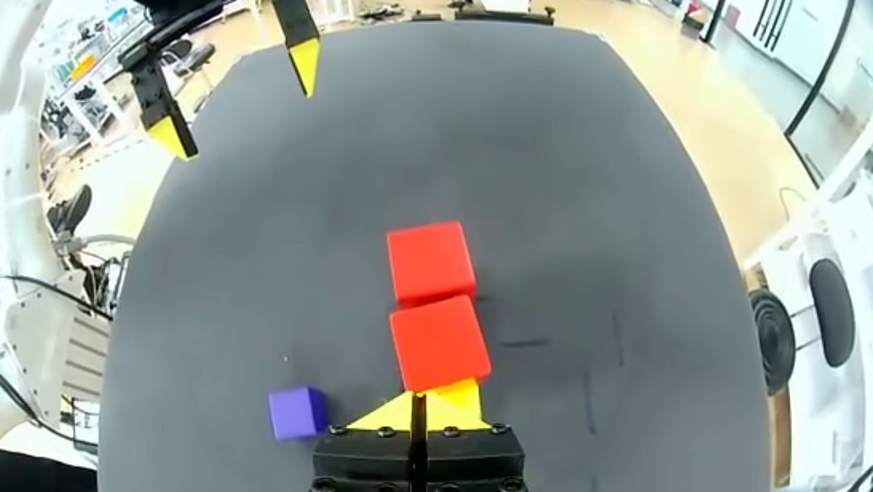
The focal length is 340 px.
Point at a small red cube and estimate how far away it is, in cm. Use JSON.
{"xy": [438, 336], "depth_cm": 11.6}
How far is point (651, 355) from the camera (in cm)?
21.7
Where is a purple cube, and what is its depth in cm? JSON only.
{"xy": [299, 412], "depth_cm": 18.5}
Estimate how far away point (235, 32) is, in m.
2.35
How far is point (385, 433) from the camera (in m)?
0.08
